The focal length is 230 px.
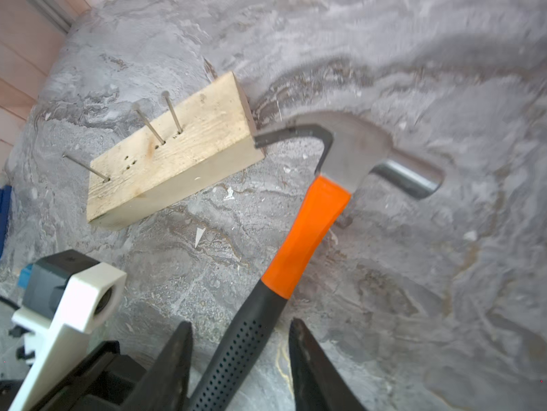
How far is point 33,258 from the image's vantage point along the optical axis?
30.7cm

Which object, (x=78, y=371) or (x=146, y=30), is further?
(x=146, y=30)

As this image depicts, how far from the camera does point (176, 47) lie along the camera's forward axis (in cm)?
34.4

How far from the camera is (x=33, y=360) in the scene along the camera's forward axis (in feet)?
0.386

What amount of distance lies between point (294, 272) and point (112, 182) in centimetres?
22.6

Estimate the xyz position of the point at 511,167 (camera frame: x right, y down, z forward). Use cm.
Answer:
(15.3, -2.3, 17.2)

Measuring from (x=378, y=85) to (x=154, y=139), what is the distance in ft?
0.745

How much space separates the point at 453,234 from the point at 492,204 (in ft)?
0.095

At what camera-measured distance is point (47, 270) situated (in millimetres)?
118

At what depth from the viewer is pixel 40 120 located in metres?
0.442

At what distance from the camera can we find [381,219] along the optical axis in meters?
0.185

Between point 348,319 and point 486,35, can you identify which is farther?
point 486,35

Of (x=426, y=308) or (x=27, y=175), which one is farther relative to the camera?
(x=27, y=175)

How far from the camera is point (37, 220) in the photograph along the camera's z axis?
0.333 m

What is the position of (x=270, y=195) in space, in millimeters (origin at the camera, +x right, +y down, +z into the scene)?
(-4, -9, 218)

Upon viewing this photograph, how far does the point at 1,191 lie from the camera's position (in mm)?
383

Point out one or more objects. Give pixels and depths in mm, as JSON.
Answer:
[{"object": "wooden block", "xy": [176, 149], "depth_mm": 220}]

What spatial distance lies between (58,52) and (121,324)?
2.354 ft
